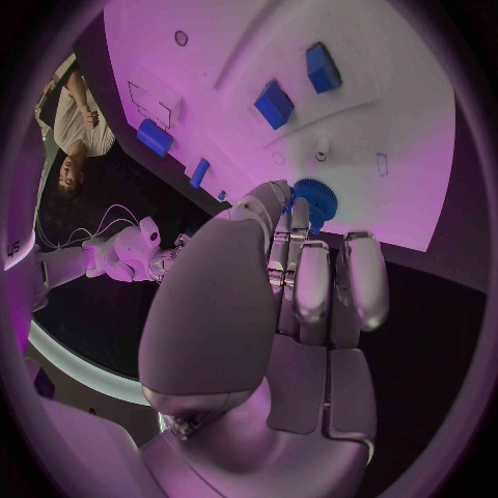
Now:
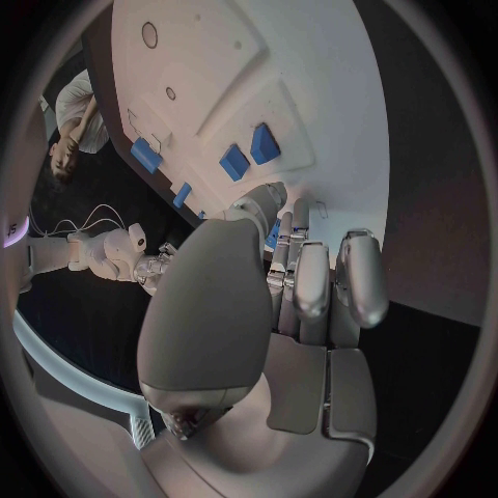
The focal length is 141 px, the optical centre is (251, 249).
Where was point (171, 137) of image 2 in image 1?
[182, 104]
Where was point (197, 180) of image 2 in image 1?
[216, 151]
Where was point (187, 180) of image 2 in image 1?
[204, 154]
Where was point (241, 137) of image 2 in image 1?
[283, 69]
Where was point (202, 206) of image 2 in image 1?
[223, 185]
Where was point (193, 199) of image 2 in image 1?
[212, 178]
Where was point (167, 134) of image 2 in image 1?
[177, 100]
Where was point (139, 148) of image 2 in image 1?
[145, 131]
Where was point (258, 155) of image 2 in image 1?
[320, 77]
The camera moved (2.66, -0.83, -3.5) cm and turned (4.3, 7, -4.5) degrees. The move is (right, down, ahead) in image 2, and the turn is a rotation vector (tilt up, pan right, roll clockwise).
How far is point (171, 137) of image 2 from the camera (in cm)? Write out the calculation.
Same point in image 1: (182, 104)
Lens distortion: too large to triangulate
Estimated depth ≈ 15.6 cm
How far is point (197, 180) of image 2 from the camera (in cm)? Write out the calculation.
Same point in image 1: (216, 151)
Lens distortion: too large to triangulate
Estimated depth ≈ 20.8 cm
